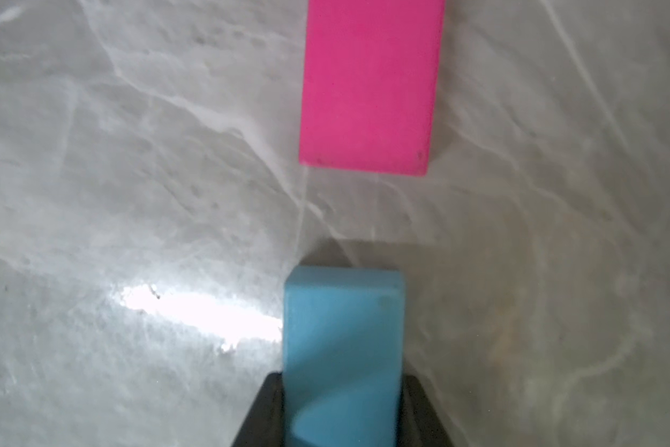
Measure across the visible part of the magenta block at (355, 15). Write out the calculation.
Physical size ≈ 2.8 cm
Edges: (308, 11), (443, 23)
Size in pixels = √((443 - 308)² + (23 - 11)²) = 136 px
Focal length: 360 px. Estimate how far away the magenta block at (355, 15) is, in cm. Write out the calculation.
Depth = focal length × physical size / size in pixels = 360 × 2.8 / 136 = 7.4 cm
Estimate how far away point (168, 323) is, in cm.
10.4
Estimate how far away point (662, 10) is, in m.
0.083
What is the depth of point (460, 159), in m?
0.090
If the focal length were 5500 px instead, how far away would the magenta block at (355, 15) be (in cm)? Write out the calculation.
Depth = focal length × physical size / size in pixels = 5500 × 2.8 / 136 = 113.2 cm
